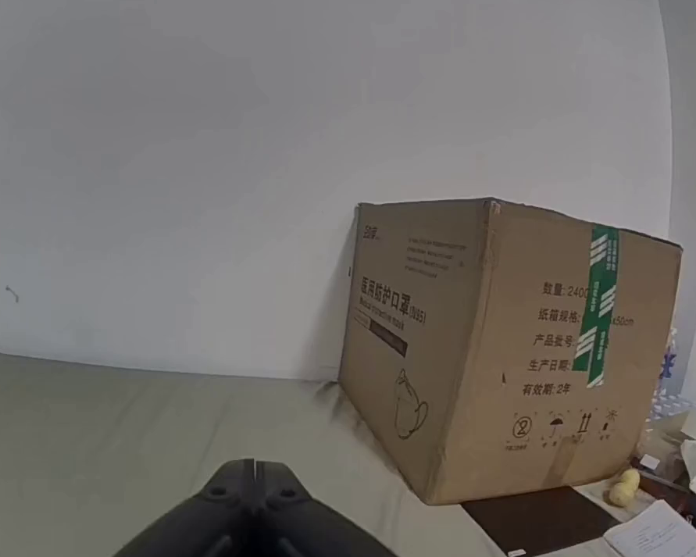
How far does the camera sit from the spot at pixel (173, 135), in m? 1.030 m
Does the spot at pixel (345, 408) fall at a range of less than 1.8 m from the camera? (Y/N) Y
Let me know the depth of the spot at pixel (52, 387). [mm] 814 mm
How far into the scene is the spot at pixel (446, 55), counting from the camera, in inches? 48.3 in
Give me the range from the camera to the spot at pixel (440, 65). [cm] 122.5 cm
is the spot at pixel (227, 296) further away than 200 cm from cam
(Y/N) N
